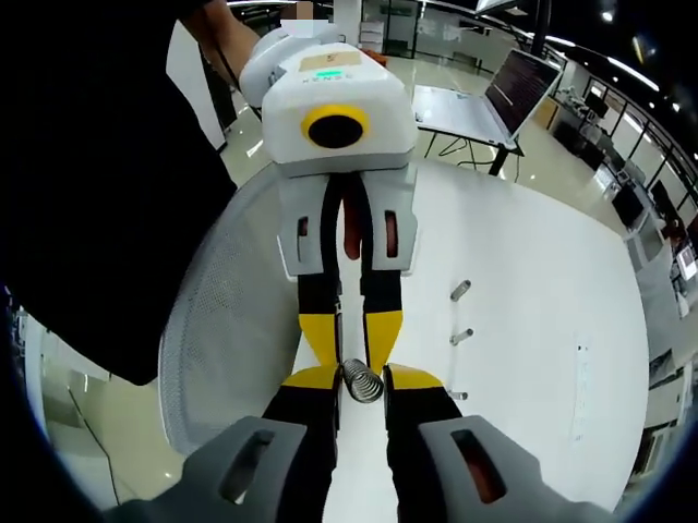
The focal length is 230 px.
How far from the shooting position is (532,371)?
0.982 ft

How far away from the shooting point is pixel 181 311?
0.664ft

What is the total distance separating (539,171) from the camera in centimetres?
191.4

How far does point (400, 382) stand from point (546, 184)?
9.380ft

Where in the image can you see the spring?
[362, 381]

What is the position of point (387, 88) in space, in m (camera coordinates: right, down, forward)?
(0.011, -0.067, 0.068)

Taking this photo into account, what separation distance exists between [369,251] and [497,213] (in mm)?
501

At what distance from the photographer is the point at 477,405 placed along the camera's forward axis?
0.281 m

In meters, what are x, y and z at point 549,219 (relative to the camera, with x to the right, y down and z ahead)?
(0.550, -0.134, 0.487)

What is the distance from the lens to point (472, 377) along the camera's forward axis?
1.001 feet

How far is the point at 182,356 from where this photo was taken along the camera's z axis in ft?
0.631

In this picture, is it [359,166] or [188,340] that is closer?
[359,166]

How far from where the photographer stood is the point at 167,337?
17.6 centimetres

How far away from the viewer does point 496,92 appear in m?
0.438

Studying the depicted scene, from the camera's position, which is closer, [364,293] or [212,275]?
[364,293]

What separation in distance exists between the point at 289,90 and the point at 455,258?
0.409 meters

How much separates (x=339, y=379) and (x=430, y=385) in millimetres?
40

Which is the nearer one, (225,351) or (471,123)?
(225,351)
